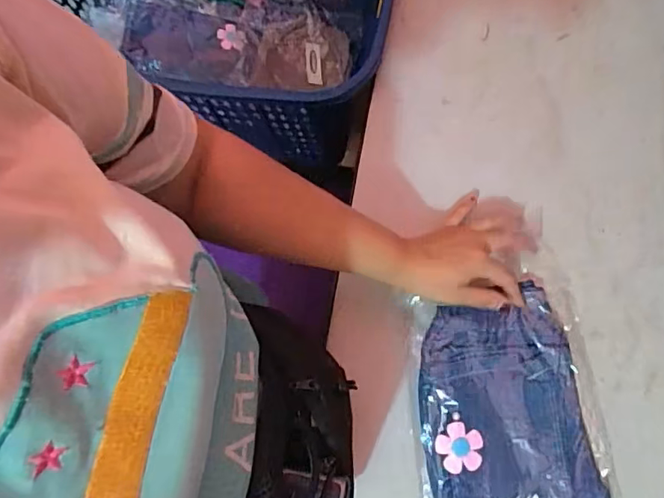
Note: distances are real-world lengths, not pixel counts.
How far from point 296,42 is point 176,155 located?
616mm

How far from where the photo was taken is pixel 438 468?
19.45 inches

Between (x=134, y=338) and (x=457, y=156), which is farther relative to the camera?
(x=457, y=156)

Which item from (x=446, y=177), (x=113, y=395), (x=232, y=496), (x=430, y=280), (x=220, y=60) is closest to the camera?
(x=113, y=395)

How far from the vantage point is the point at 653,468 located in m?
0.49

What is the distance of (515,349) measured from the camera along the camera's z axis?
0.51 m

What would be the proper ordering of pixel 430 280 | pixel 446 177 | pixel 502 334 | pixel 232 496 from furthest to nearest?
pixel 446 177 → pixel 502 334 → pixel 430 280 → pixel 232 496

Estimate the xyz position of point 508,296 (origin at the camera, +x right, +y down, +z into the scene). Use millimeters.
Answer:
(172, 46, 491)

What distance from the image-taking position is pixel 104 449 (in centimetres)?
21.0

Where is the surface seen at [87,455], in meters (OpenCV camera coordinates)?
(-0.092, 0.078, 0.206)

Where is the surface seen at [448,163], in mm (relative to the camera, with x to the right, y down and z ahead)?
(138, -100, 598)

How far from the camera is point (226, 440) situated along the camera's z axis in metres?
0.30

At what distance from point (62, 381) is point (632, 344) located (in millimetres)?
525

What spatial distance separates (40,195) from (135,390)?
3.35 inches

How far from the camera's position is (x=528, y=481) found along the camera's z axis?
48.3 cm

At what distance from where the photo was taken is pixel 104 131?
286mm

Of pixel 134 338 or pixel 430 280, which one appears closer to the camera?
pixel 134 338

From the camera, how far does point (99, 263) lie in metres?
0.21

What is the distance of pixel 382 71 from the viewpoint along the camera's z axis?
1.996ft

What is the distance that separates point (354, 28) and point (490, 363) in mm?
713

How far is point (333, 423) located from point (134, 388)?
187 millimetres

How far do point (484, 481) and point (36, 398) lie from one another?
0.42m

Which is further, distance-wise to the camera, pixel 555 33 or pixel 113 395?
pixel 555 33
